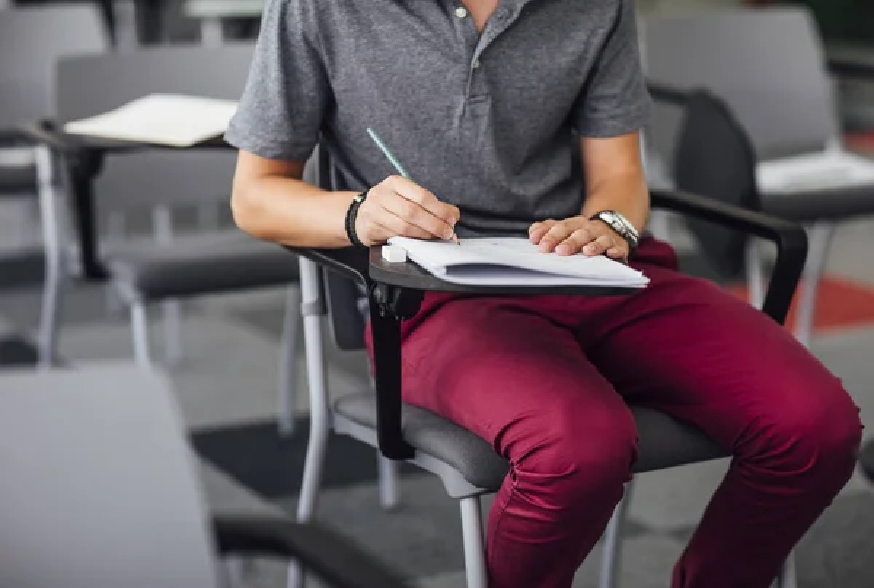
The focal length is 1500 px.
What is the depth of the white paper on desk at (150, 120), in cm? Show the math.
Opposite edges: (63, 129), (236, 102)
True span ≈ 27.4 cm
Apparent span = √((236 - 63)² + (129 - 102)²) = 175 px
Depth = focal length · true span / apparent span = 1500 · 27.4 / 175 = 234.9 cm
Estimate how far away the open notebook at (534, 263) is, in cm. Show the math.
Opposite edges: (389, 239), (648, 281)
True span ≈ 26.2 cm
Apparent span = √((648 - 389)² + (281 - 239)²) = 262 px
Depth = focal length · true span / apparent span = 1500 · 26.2 / 262 = 150.0 cm
